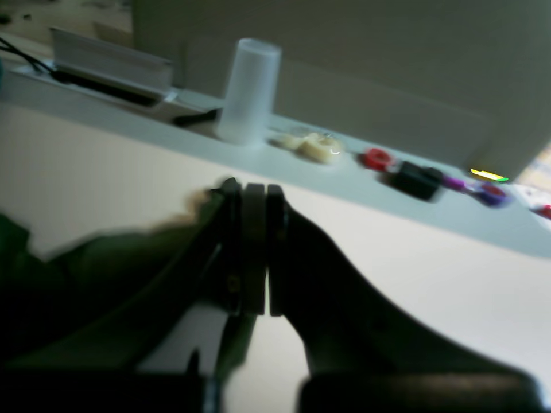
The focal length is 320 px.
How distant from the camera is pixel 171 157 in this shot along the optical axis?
379mm

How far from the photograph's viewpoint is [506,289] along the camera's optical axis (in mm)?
359

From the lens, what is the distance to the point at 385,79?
1.715 feet

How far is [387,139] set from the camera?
0.589 metres

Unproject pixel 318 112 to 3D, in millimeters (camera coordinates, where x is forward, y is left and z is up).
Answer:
(573, -77, 171)

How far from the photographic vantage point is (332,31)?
1.599 feet

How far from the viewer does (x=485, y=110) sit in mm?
531

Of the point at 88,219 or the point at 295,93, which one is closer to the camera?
the point at 88,219

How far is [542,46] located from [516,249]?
297 mm

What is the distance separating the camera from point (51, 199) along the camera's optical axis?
0.288 m

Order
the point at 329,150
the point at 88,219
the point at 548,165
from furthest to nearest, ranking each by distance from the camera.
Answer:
the point at 548,165
the point at 329,150
the point at 88,219

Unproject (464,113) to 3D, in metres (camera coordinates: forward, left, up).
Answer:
(0.541, -0.316, 0.156)

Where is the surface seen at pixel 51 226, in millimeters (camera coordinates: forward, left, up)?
(270, 199, -17)

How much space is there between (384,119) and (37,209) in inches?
20.70

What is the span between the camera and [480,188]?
497mm

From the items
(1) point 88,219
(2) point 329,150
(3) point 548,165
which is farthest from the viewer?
(3) point 548,165

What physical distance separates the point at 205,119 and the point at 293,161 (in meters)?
0.151

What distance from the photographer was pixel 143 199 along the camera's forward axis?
12.60 inches

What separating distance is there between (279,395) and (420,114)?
19.87 inches

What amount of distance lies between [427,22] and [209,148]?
1.197 feet

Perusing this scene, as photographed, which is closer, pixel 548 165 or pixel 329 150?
pixel 329 150

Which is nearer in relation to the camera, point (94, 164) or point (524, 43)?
point (94, 164)

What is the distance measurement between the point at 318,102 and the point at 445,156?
0.837ft
